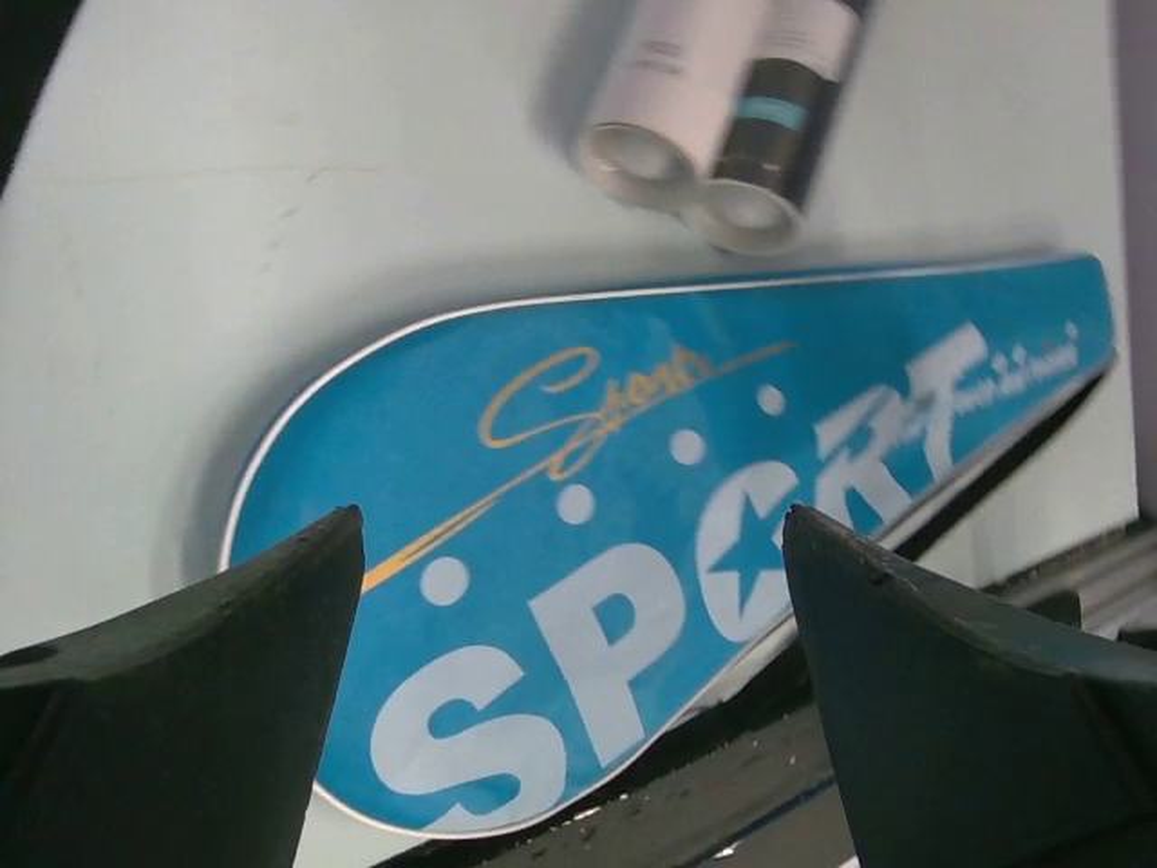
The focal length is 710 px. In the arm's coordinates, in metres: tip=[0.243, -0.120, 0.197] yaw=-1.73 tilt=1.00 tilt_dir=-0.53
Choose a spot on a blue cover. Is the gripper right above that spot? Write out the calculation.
Blue cover: pixel (575, 471)
Going straight down, the gripper lands at: (383, 492)
Gap right in the picture ~ 0.090 m
Gap up in the picture ~ 0.007 m
Picture right, in the arm's axes = (cos(yaw), sin(yaw)) = (cos(-1.73), sin(-1.73)) = (-0.159, -0.987)
Picture up, in the arm's axes = (-sin(yaw), cos(yaw)) = (0.987, -0.159)
Move = gap right * picture right + gap up * picture up = 0.090 * (-0.159, -0.987) + 0.007 * (0.987, -0.159) = (-0.007, -0.090) m
Target = tip + move = (0.243, -0.120) + (-0.007, -0.090) = (0.236, -0.210) m
Length of the move = sqrt((-0.007)**2 + (-0.090)**2) = 0.090 m
Lined up (within 0.02 m)? 0.090 >= 0.02, so no
